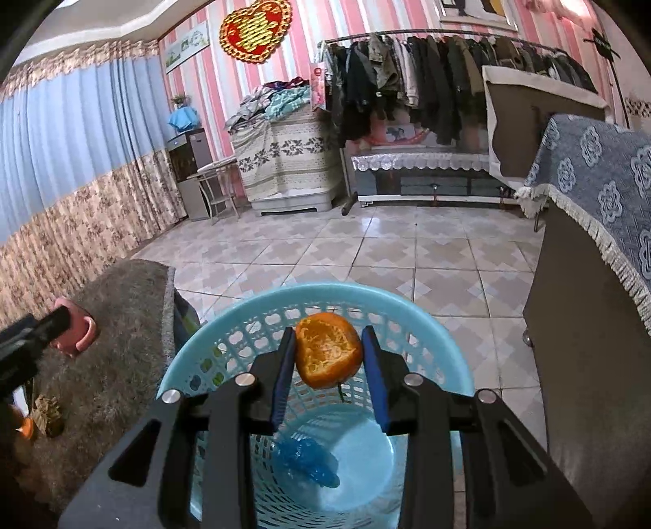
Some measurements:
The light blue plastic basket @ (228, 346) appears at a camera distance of 24.1 centimetres.
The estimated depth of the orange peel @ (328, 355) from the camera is 10.5 centimetres.
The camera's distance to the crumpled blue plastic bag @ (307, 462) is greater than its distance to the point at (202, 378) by 5.5 centimetres.
